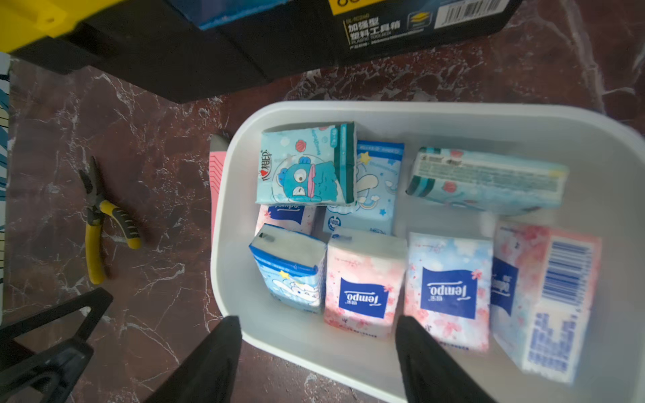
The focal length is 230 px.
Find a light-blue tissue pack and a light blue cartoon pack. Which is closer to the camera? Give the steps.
Light-blue tissue pack: at (505, 185), depth: about 12.7 cm
Light blue cartoon pack: at (307, 158), depth: about 16.0 cm
Comparison: 12.7 < 16.0
Answer: light-blue tissue pack
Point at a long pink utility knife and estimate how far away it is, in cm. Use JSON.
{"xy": [218, 141], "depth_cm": 24.1}
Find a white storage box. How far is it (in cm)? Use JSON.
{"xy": [574, 137], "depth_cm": 11.4}
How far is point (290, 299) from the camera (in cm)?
18.6
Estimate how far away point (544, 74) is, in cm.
16.7
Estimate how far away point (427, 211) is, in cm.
18.6
